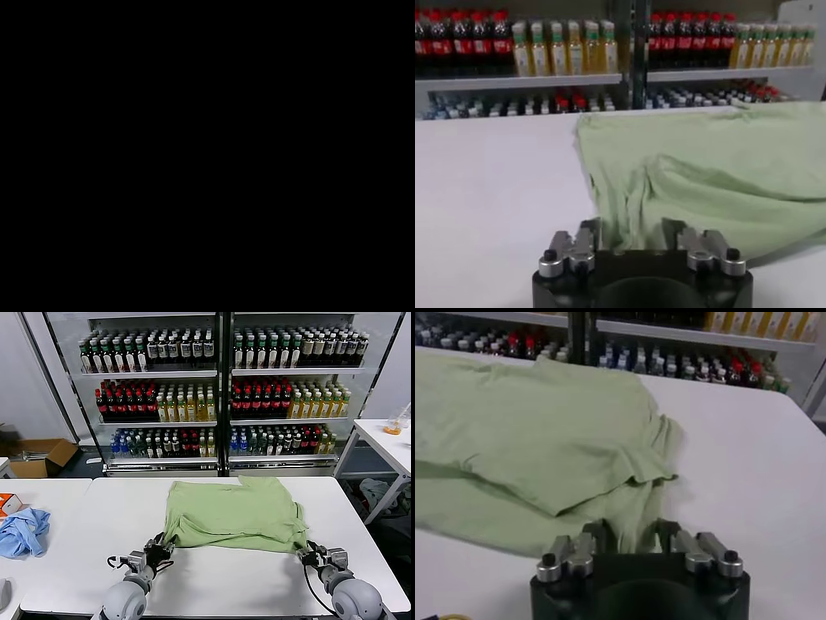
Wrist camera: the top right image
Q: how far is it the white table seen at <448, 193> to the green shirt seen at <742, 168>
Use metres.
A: approximately 0.346 m
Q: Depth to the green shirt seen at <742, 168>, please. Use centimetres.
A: approximately 34.9 cm
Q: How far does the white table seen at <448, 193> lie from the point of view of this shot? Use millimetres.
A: approximately 294 mm
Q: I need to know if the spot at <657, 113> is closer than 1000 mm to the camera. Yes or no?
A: yes
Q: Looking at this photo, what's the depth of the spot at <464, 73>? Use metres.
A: approximately 1.076 m
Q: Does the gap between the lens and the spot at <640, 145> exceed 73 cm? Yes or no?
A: no
